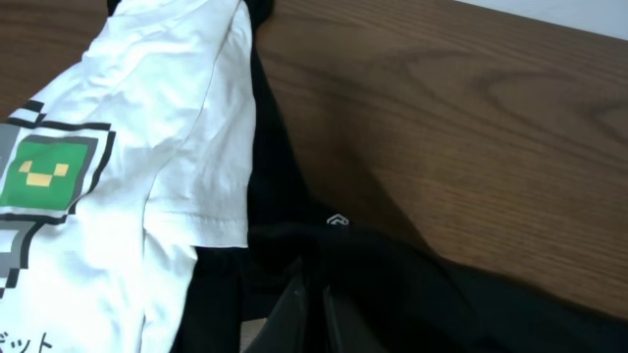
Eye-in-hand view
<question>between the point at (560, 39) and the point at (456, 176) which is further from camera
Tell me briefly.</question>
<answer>I'd go with the point at (560, 39).</answer>
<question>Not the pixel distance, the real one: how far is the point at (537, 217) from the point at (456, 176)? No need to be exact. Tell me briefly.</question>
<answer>Around 78 millimeters.</answer>
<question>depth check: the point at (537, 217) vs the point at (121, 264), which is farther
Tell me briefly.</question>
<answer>Probably the point at (537, 217).</answer>
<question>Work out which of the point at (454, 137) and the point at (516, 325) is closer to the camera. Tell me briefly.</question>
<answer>the point at (516, 325)</answer>
